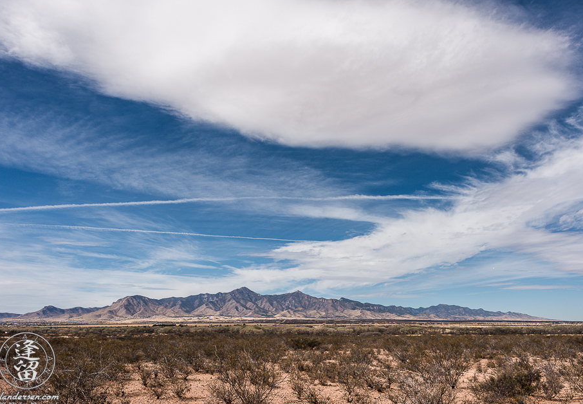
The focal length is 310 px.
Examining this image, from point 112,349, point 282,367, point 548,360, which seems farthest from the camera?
point 112,349

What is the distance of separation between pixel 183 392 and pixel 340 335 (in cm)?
4127

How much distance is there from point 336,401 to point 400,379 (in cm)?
420

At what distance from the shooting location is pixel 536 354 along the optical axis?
27798mm

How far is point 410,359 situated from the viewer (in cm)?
2184

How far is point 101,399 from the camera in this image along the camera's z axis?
13725mm

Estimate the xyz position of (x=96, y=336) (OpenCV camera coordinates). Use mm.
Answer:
(-31113, 21768, 51304)

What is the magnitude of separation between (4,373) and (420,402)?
24.1 metres

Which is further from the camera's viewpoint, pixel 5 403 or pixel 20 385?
pixel 20 385

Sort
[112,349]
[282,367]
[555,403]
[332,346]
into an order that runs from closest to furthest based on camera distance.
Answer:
[555,403]
[282,367]
[112,349]
[332,346]

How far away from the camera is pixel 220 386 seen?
1608cm

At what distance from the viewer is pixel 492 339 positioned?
117 ft

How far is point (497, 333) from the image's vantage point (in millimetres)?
65404

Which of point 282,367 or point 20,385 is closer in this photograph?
point 20,385

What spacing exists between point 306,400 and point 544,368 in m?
12.8

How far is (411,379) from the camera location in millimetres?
12279

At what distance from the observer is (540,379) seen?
1635 cm

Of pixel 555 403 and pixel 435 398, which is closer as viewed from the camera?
pixel 435 398

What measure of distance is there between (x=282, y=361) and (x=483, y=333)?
5493 centimetres

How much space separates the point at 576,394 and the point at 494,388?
435 cm

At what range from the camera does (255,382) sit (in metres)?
14.1

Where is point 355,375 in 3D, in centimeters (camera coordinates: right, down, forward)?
(365, 981, 1728)

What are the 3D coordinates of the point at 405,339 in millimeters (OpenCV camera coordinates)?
(14012, 16913, 37109)
